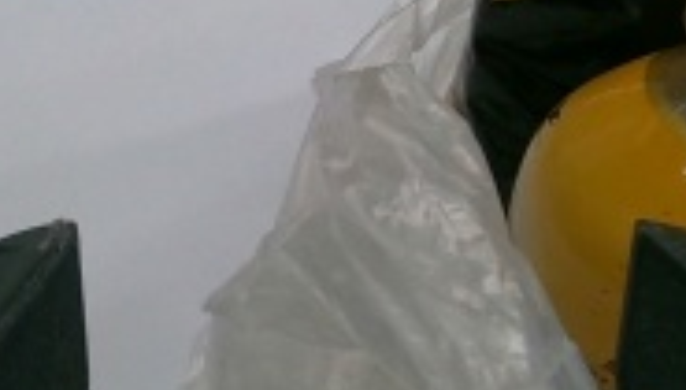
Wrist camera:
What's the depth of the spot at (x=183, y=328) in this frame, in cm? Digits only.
24.8
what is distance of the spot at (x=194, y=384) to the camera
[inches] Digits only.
9.1
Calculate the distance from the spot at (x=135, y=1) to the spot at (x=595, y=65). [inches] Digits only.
11.3
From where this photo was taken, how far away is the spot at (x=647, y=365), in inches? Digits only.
3.6
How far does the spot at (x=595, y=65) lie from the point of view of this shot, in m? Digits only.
0.155
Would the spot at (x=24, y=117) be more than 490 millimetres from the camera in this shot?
no
